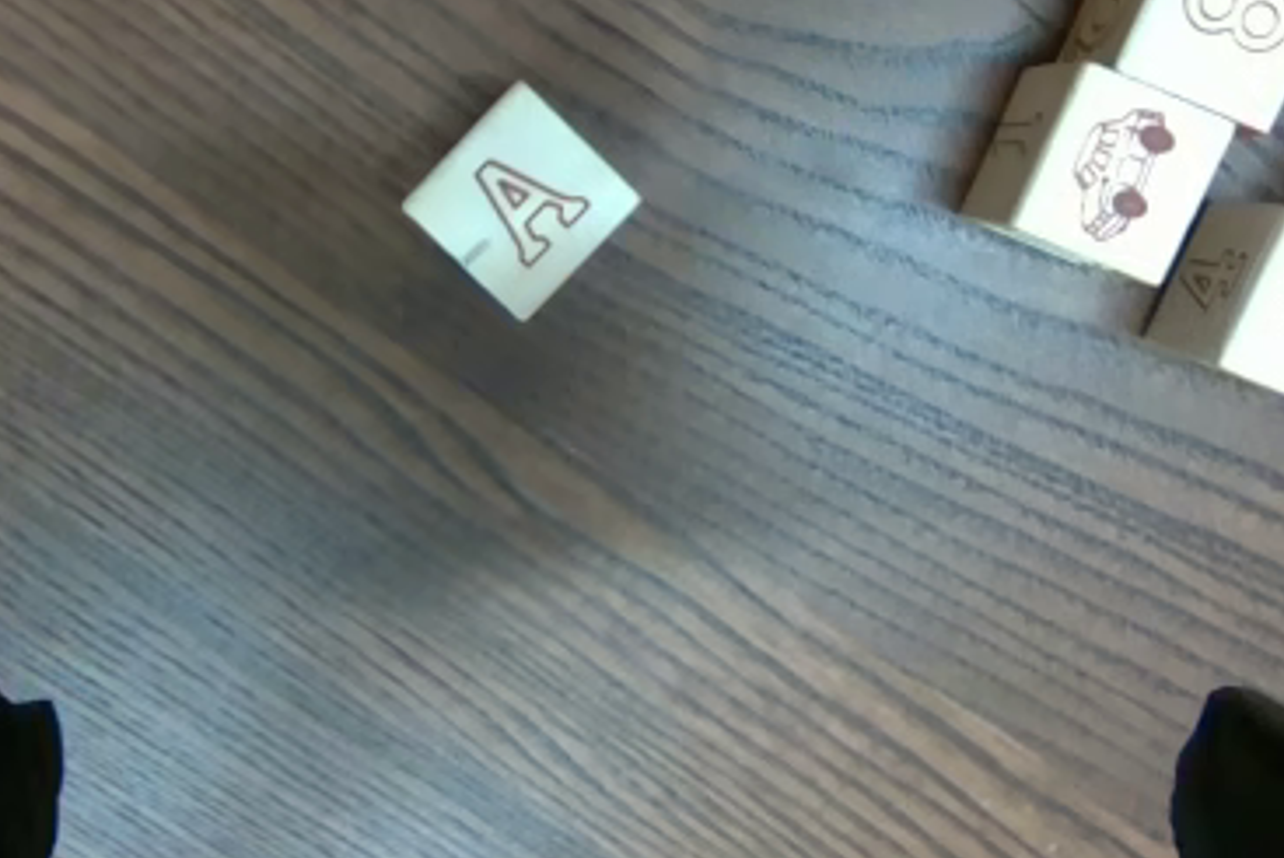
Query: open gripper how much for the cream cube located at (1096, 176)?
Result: 3.6 centimeters
